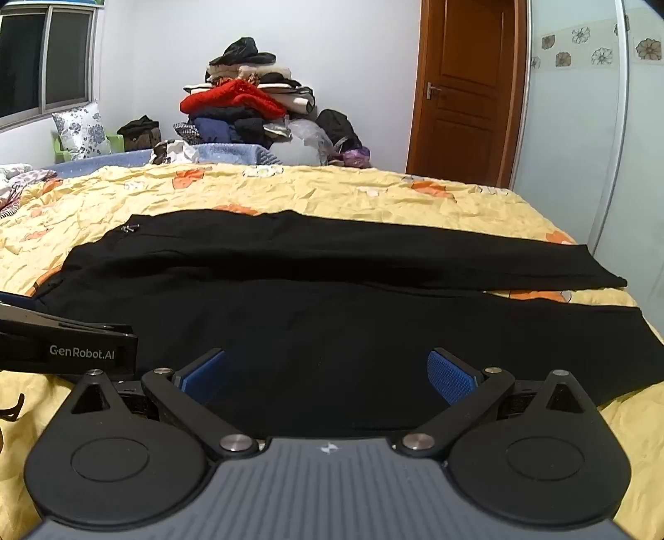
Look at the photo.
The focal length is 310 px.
Find the real distance, not the image one, between point (352,201) and point (321,150). No need to be exact. Don't use digits.
one hundred sixty-three centimetres

Need depth of point (501,99) from the camera. No need to be exact. Don't use digits.
one hundred ninety-eight centimetres

What's the z-distance of point (562,315) from the camera? No need to be exact. Don't use digits.
twenty-seven centimetres

How far off is point (131,256) from whoever took this picture? No need to be exact. Don't use digits.
thirty centimetres

Quick one: depth of point (311,400)? No need to be exact. Don't use digits.
twenty centimetres

